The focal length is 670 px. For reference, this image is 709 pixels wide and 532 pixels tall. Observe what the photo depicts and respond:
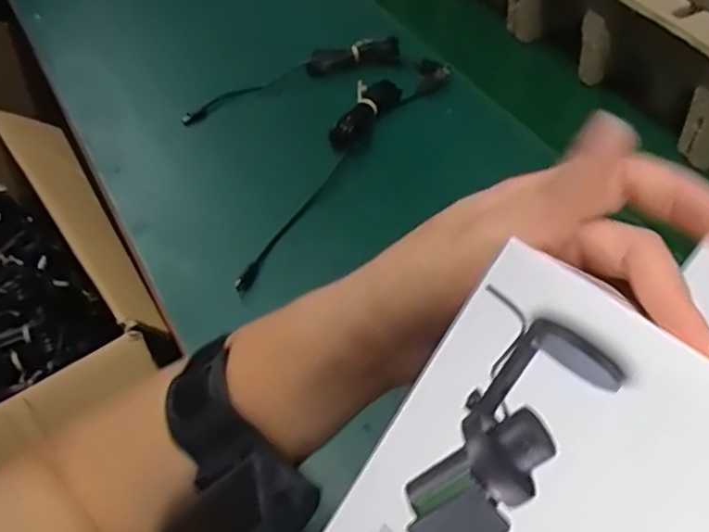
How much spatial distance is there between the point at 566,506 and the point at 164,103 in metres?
1.04

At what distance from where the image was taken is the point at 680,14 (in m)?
0.52

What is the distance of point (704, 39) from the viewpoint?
0.49m

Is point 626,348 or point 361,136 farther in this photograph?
point 361,136

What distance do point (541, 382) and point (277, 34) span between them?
1.17m

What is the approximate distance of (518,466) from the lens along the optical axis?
185 millimetres

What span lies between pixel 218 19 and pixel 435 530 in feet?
3.60

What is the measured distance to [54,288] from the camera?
58.1 centimetres

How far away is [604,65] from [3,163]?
580 millimetres

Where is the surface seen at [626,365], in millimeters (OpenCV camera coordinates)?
(71, 26, 174)

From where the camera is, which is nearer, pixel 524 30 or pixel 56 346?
pixel 56 346

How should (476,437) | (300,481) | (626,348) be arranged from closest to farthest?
(626,348)
(476,437)
(300,481)

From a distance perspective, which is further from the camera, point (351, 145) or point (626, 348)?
point (351, 145)

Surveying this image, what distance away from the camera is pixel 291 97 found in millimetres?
651

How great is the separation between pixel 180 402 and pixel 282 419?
2.00 inches

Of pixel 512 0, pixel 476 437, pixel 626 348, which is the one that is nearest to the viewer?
pixel 626 348

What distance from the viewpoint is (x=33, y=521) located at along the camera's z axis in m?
0.29

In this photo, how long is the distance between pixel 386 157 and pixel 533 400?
16.78 inches

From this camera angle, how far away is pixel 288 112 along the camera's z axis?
64.7 centimetres

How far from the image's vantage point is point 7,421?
1.406 feet

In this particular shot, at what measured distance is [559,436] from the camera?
18.1cm

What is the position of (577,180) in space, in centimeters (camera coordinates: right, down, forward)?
(7.0, -2.7, 20.8)

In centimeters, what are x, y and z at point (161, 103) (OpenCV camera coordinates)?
(-31.5, -26.6, 108.9)
